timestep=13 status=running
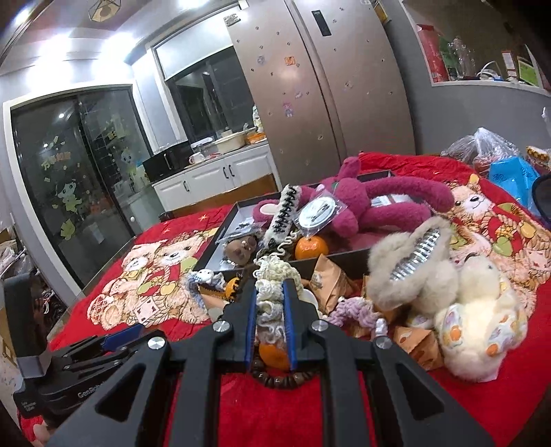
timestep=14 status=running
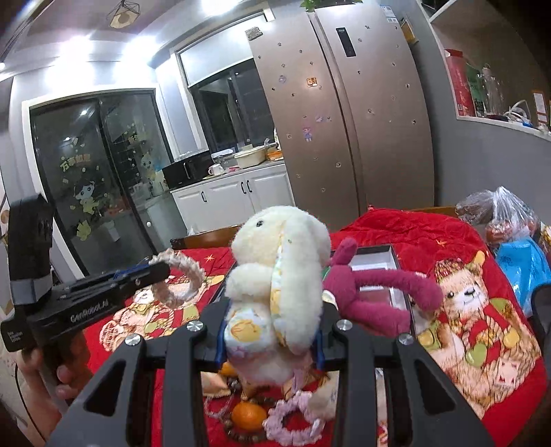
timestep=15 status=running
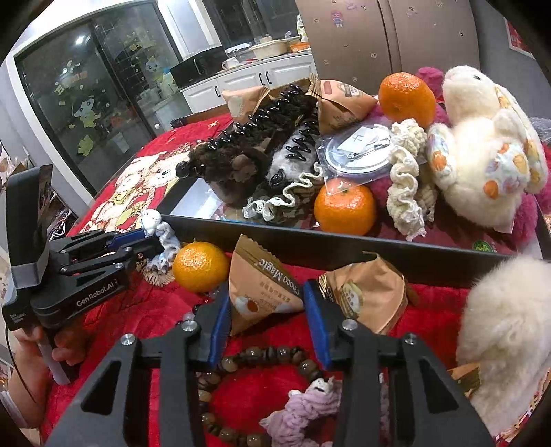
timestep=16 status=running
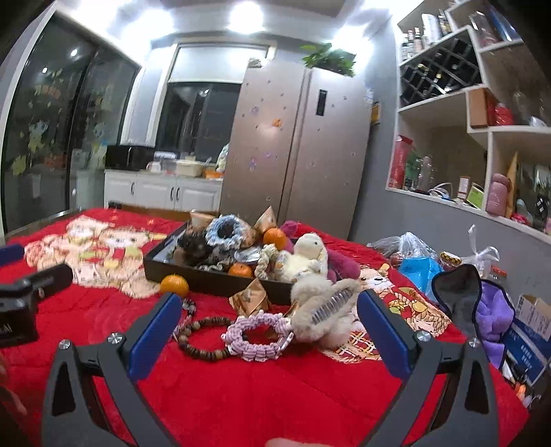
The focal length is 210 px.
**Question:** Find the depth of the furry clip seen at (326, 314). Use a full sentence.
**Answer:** The distance between the lens and the furry clip seen at (326, 314) is 0.221 metres.

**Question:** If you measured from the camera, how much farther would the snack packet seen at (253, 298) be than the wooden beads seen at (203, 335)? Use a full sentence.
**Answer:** Subtracting the depth of the wooden beads seen at (203, 335) from that of the snack packet seen at (253, 298) gives 0.048 metres.

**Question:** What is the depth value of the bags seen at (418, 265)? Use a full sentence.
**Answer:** The camera sees the bags seen at (418, 265) at a depth of 0.405 metres.

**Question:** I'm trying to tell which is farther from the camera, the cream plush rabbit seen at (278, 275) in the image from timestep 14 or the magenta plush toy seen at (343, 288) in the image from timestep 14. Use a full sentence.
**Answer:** Of the cream plush rabbit seen at (278, 275) in the image from timestep 14 and the magenta plush toy seen at (343, 288) in the image from timestep 14, the one sitting further away is the magenta plush toy.

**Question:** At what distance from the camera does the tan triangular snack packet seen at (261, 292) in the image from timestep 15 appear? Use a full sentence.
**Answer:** The picture puts the tan triangular snack packet seen at (261, 292) in the image from timestep 15 at a depth of 0.099 metres.

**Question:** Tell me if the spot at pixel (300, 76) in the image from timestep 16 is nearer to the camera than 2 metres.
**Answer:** yes

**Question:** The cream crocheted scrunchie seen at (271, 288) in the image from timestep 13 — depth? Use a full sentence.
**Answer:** The camera is separated from the cream crocheted scrunchie seen at (271, 288) in the image from timestep 13 by 0.110 metres.

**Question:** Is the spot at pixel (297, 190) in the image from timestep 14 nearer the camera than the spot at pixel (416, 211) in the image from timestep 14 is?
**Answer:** no

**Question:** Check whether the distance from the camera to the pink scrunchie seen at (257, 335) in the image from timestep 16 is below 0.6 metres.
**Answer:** yes

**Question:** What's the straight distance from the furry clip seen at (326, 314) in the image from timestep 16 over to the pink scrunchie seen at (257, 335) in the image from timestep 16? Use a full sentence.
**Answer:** The distance separating the furry clip seen at (326, 314) in the image from timestep 16 and the pink scrunchie seen at (257, 335) in the image from timestep 16 is roughly 0.084 metres.

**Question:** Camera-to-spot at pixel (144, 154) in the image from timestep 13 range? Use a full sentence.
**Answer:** The spot at pixel (144, 154) in the image from timestep 13 lies at roughly 1.996 metres from the camera.

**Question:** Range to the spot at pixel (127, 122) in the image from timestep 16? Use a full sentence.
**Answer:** Relative to the camera, the spot at pixel (127, 122) in the image from timestep 16 sits at a depth of 1.771 metres.

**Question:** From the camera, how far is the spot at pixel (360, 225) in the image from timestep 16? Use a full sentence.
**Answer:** Looking through the camera, the spot at pixel (360, 225) in the image from timestep 16 is about 1.348 metres away.

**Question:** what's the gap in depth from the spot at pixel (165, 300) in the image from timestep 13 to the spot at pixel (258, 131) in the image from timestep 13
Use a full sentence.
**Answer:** From the camera, the spot at pixel (258, 131) in the image from timestep 13 is more distant than the spot at pixel (165, 300) in the image from timestep 13 by 1.392 metres.

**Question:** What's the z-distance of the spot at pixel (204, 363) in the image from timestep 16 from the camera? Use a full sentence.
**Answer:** The camera is separated from the spot at pixel (204, 363) in the image from timestep 16 by 0.172 metres.

